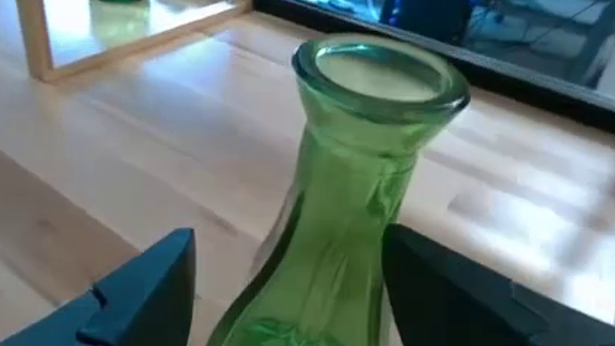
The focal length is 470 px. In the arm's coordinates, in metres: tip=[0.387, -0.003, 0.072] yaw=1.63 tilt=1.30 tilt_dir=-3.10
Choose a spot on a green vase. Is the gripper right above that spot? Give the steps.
Green vase: at (333, 253)
Spot straight below the gripper: (292, 246)
Error right in the picture ≈ 0.009 m
Error up in the picture ≈ -0.003 m
Picture right, in the arm's axes = (cos(yaw), sin(yaw)) = (cos(1.63), sin(1.63)) = (-0.059, 0.998)
Picture up, in the arm's axes = (-sin(yaw), cos(yaw)) = (-0.998, -0.059)
Move = error right × picture right + error up × picture up = 0.009 × (-0.059, 0.998) + (-0.003) × (-0.998, -0.059) = (0.002, 0.009) m
Target = tip + move = (0.387, -0.003) + (0.002, 0.009) = (0.389, 0.006) m
Distance to move = √(0.002² + 0.009²) = 0.009 m
Lined up (within 0.02 m)? 0.009 < 0.02, so yes
